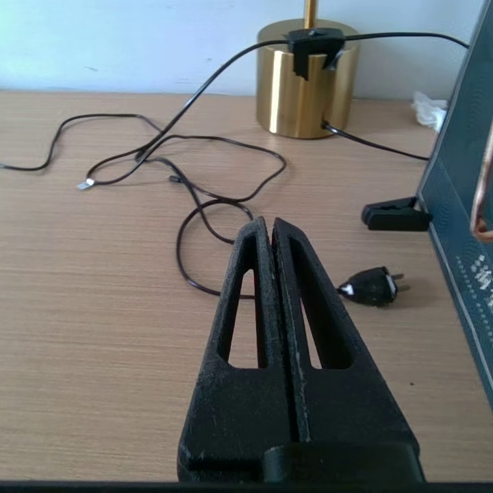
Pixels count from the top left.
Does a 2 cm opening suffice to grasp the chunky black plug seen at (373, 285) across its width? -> No.
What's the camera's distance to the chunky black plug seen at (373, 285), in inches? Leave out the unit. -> 14.1
